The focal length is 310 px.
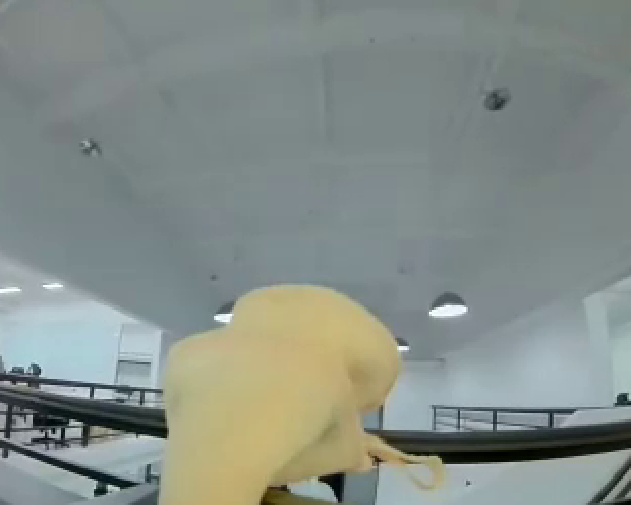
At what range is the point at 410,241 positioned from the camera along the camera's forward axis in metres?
5.037

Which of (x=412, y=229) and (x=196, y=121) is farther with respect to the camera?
(x=412, y=229)

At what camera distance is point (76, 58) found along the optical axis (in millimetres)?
1964

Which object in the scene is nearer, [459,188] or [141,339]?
[459,188]

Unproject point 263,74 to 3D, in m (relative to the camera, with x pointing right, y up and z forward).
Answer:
(-0.357, 1.564, 2.626)

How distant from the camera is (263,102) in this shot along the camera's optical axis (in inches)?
113.53

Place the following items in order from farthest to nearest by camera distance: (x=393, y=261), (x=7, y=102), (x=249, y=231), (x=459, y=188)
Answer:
1. (x=393, y=261)
2. (x=249, y=231)
3. (x=459, y=188)
4. (x=7, y=102)

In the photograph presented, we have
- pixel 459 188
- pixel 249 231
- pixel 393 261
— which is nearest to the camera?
pixel 459 188

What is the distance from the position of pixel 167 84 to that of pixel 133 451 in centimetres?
451.6

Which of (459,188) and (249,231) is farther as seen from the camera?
(249,231)

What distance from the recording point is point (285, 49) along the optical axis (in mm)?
2411

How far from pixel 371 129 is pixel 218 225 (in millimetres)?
2497

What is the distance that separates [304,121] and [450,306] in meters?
2.832

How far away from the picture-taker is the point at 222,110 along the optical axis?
9.478 feet

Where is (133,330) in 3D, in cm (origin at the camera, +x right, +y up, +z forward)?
(-365.6, -150.8, 533.8)

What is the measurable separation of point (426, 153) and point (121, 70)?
3.089 metres

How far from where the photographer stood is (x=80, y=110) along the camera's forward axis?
2410 mm

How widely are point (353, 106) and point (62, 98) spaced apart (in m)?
2.731

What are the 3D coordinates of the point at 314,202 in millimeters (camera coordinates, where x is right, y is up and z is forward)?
(-4, 658, 4263)

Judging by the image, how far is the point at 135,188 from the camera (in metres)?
3.598

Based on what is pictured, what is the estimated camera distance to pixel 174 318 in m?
5.214

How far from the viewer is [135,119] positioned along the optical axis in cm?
271.2

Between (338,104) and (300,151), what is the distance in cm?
70.2
